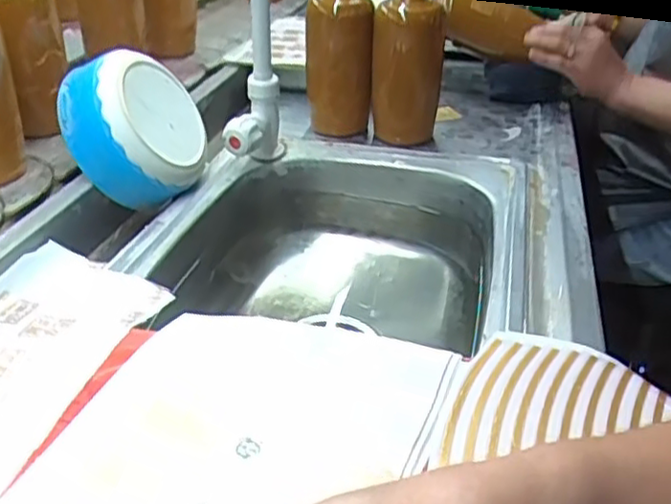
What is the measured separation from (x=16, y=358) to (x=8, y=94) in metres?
0.284

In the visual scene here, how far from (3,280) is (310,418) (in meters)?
0.280

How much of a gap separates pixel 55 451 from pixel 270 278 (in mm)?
426

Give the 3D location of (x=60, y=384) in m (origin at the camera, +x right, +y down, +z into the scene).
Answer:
(-0.185, 0.089, 0.462)

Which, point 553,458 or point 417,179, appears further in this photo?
point 417,179

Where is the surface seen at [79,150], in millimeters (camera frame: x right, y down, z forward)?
(-237, -94, 634)

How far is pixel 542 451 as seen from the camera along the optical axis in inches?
9.86

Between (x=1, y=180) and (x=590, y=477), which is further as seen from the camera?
(x=1, y=180)

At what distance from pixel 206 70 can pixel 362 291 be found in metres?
0.435

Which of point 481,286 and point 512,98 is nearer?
point 481,286

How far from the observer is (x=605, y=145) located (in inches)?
39.42

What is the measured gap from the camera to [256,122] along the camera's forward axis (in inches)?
29.21

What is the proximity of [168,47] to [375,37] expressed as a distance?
1.354 ft

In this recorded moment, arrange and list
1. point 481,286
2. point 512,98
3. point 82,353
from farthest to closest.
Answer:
point 512,98 → point 481,286 → point 82,353

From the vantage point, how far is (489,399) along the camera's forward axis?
0.444 m

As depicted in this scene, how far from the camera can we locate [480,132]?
0.878 meters

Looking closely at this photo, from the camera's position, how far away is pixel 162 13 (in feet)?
3.203

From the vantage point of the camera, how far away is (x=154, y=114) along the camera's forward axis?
26.13 inches

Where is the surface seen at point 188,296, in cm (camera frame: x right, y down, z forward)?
(-17.9, 5.4, 82.8)

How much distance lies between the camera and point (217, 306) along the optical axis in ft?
2.746

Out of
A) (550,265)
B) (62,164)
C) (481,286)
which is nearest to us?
(550,265)

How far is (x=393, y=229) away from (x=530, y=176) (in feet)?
0.561

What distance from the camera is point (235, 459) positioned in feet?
1.320
